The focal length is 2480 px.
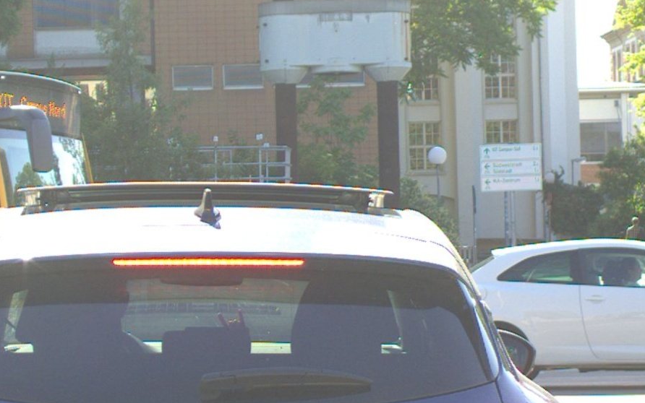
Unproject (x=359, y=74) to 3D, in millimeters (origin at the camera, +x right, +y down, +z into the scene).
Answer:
(988, -3437, 67468)

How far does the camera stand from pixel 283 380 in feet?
16.1

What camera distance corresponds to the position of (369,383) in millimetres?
4928

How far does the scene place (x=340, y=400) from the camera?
4.90 m

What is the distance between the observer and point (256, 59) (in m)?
79.7

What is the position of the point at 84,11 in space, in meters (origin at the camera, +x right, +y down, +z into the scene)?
(-7.64, -6.07, 79.69)

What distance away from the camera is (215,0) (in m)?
79.6

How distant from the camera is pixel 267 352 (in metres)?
4.93

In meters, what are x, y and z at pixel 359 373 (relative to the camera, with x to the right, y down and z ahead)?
(0.07, 0.34, 4.96)

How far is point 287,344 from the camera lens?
4.98 m

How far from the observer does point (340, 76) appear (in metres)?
67.3

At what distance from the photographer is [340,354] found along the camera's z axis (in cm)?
491
